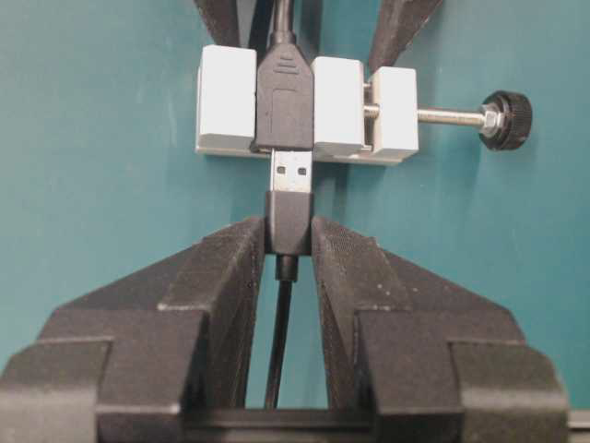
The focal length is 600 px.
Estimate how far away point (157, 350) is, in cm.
7.5
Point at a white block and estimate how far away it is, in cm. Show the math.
Location: (226, 88)
Endpoints: (225, 154), (227, 47)
Size in pixels = √((227 - 225)² + (154 - 47)²) = 107 px
True size ≈ 3.1 cm
Distance = focal length × true size / size in pixels = 600 × 3.1 / 107 = 17.4 cm
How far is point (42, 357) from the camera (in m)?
0.073
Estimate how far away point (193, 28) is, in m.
0.188
